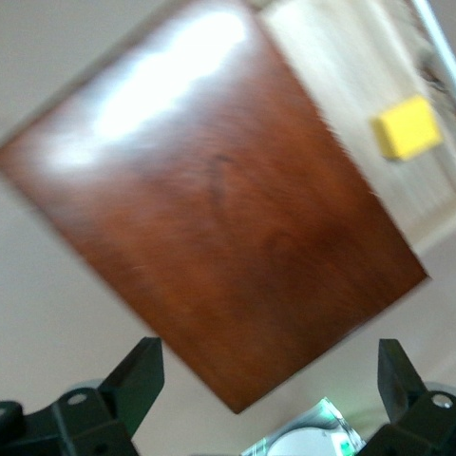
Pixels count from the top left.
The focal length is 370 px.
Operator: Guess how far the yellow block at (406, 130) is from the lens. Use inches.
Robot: 15.5 inches.
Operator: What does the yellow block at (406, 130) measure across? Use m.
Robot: roughly 0.063 metres
